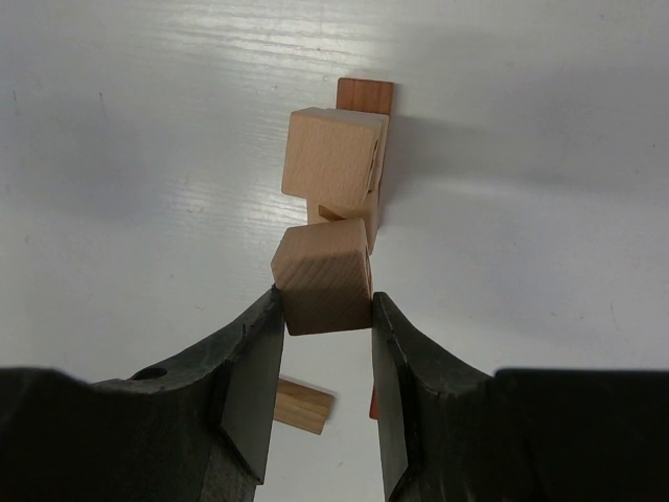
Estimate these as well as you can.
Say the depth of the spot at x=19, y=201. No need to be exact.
approx. 30 centimeters
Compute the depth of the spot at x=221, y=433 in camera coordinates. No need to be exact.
approx. 7 centimeters
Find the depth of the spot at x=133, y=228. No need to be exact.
approx. 29 centimeters
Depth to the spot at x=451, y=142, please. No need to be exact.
approx. 23 centimeters
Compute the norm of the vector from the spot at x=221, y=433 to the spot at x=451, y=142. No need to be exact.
approx. 21 centimeters
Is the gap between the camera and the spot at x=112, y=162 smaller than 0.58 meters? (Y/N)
Y
